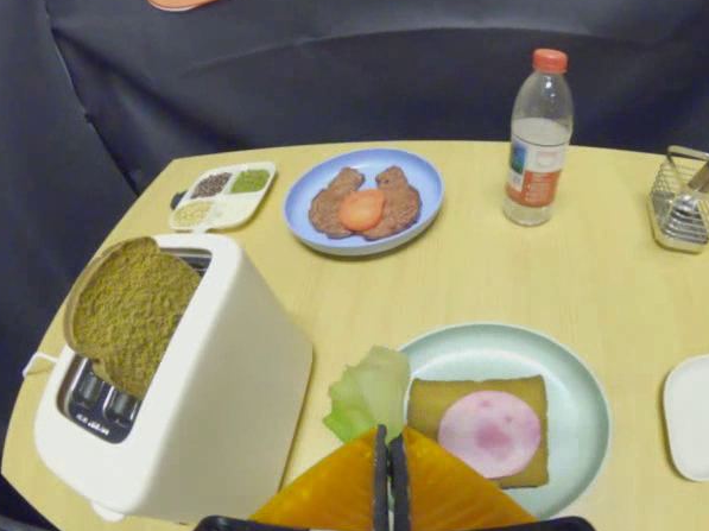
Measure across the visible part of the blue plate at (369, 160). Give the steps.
True size ≈ 20.1 cm
Opposite edges: (287, 221), (441, 183)
Apparent size = √((441 − 287)² + (221 − 183)²) = 159 px
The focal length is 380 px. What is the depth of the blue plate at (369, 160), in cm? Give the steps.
Depth = focal length × true size / apparent size = 380 × 20.1 / 159 = 48.0 cm
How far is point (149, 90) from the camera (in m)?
0.586
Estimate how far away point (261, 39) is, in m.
0.535
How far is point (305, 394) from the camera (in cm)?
30.9
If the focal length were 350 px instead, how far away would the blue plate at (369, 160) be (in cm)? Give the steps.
Depth = focal length × true size / apparent size = 350 × 20.1 / 159 = 44.2 cm
